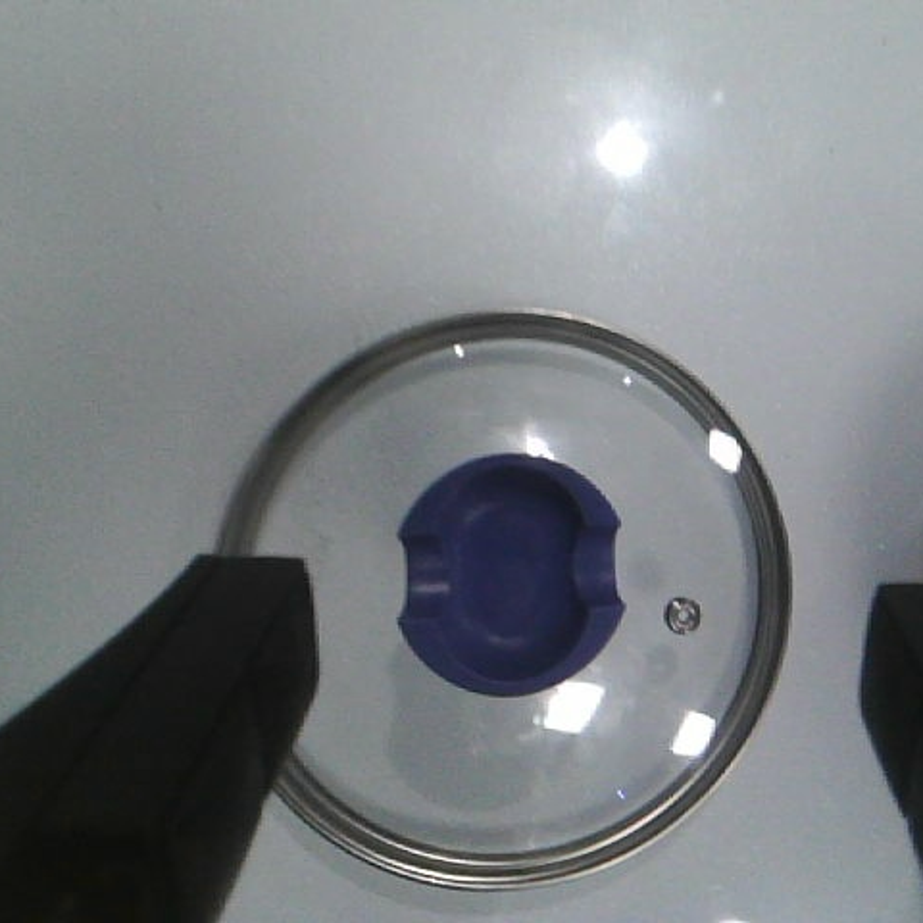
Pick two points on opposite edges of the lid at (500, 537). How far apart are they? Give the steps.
Actual span ≈ 17.6 cm
Edge pixels: (448, 319), (582, 872)
Span in pixels = √((582 − 448)² + (872 − 319)²) = 569 px
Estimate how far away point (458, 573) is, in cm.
24.6
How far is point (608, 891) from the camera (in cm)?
28.2
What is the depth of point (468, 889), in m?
0.277
